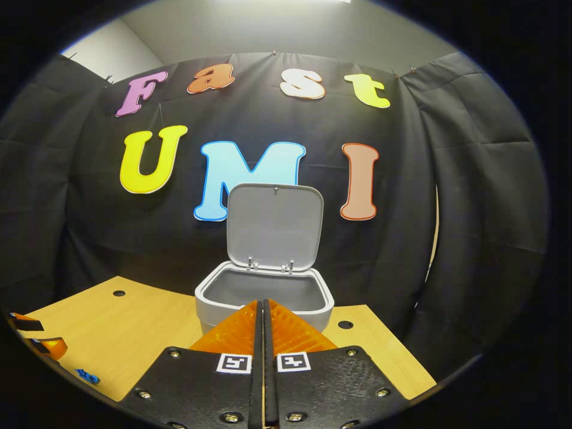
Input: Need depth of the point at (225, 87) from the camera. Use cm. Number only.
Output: 58.5
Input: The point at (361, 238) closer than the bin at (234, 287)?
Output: no
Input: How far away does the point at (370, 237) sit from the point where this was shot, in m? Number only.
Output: 0.641
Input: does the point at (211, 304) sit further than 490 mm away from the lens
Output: no
